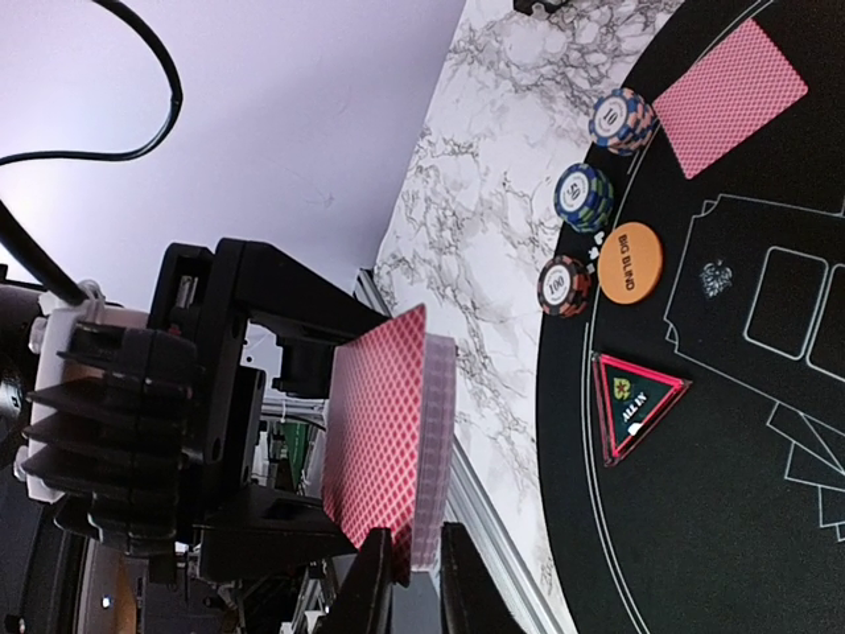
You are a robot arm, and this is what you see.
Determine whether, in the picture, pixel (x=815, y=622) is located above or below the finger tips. below
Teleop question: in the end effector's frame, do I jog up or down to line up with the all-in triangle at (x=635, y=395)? down
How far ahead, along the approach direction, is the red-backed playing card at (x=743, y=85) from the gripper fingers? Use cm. 15.0 centimeters
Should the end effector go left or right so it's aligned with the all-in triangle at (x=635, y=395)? right
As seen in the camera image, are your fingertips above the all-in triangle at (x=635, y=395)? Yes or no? no
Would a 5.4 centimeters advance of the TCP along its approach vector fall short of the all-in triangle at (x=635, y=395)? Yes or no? yes
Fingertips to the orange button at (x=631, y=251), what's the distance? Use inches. 8.5 inches
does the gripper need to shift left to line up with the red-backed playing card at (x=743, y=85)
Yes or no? no
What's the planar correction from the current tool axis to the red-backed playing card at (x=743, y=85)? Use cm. right by 17.7 centimeters, up by 11.9 centimeters
